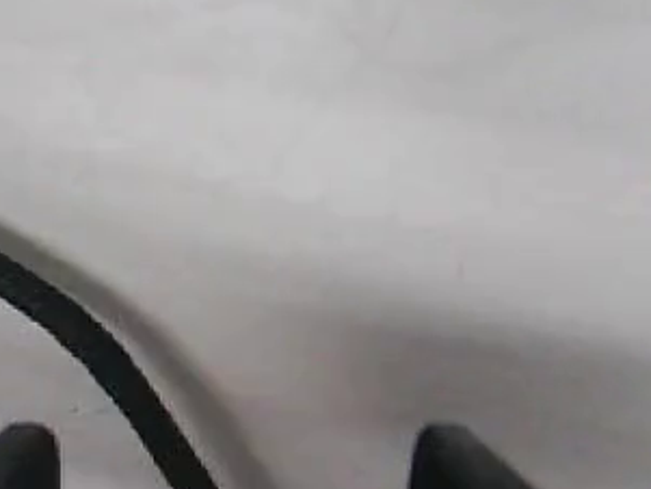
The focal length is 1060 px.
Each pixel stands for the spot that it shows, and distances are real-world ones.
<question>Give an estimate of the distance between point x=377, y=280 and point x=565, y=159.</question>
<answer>35 mm</answer>
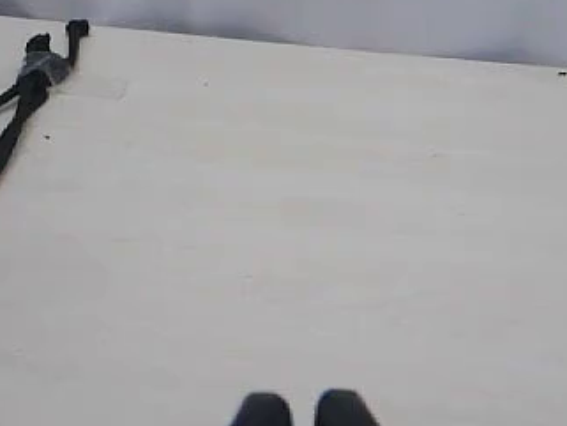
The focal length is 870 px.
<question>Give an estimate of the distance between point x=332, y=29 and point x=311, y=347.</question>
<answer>370 mm</answer>
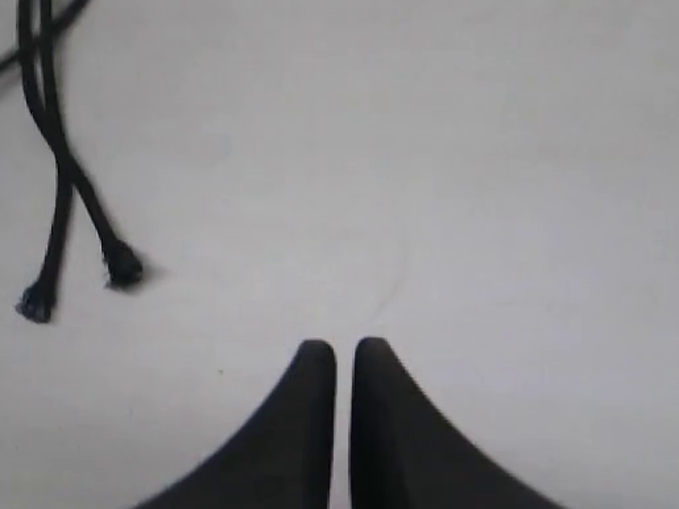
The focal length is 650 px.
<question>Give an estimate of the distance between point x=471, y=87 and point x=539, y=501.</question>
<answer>281 mm</answer>
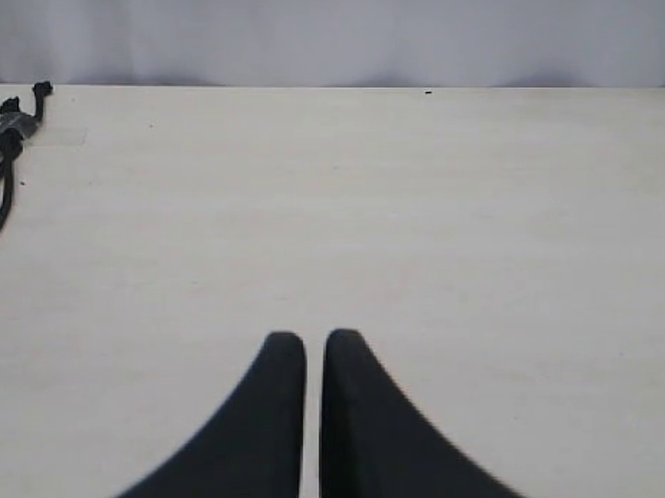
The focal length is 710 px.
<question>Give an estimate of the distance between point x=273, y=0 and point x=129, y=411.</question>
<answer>438 mm</answer>
